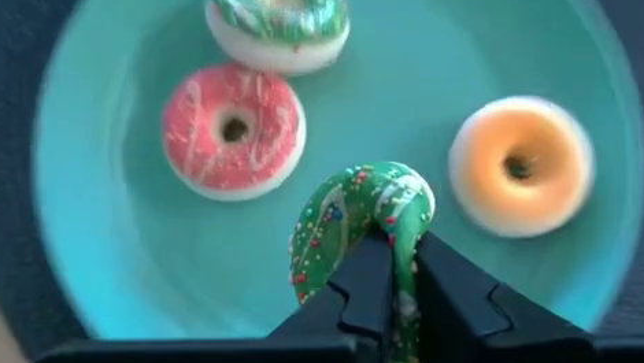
(1) Please give distance of the small green sprinkled donut at x=361, y=229 from the surface at x=298, y=40. Report lengths in m.
Solution: 0.071 metres.
(2) Give the depth of the small green sprinkled donut at x=361, y=229 relative to the camera. Report lengths in m.
Solution: 0.098 metres.
(3) Please report the distance between the lens and the teal plate at x=95, y=99. Report lengths in m.
Solution: 0.158 metres.
(4) I'd like the distance from the camera to the surface at x=298, y=40. Report lengths in m.
Solution: 0.140 metres.
(5) Work out how much farther the surface at x=165, y=39 lies from the camera than the surface at x=614, y=255 does. Report lengths in m.
Solution: 0.033 metres.
(6) distance from camera to the surface at x=3, y=129 (m)?
Solution: 0.173 metres.
